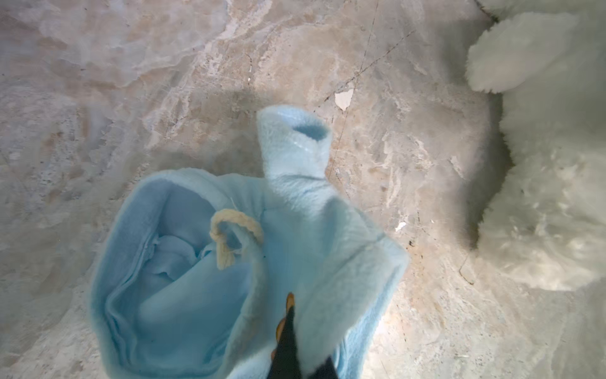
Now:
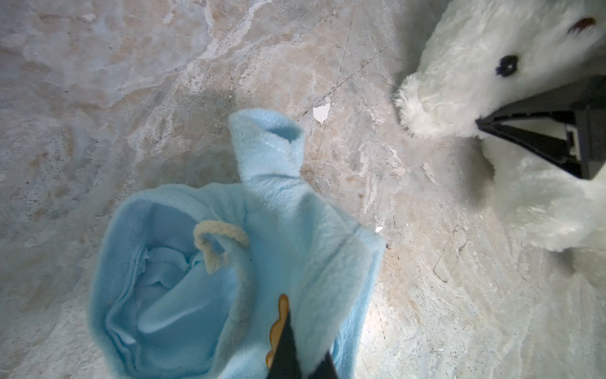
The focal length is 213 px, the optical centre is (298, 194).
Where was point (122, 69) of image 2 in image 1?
[138, 48]
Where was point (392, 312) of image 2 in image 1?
[414, 313]
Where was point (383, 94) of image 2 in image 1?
[409, 81]
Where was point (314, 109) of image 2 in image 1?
[336, 95]
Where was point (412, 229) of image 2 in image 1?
[438, 226]
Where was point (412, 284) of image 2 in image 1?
[435, 285]
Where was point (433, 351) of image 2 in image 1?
[456, 357]
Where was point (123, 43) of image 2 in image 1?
[140, 21]
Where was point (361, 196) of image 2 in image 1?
[384, 189]
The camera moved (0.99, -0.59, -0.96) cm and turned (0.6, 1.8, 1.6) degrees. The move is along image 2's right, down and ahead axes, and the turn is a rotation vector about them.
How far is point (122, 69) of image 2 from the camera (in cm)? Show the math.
Match in image 1: (138, 48)
Lens distortion: small, but non-square pixels can throw off triangulation
Estimated depth: about 16.1 cm
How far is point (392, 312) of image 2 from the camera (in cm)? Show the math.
Match in image 1: (414, 313)
Lens distortion: small, but non-square pixels can throw off triangulation
Estimated depth: about 18.7 cm
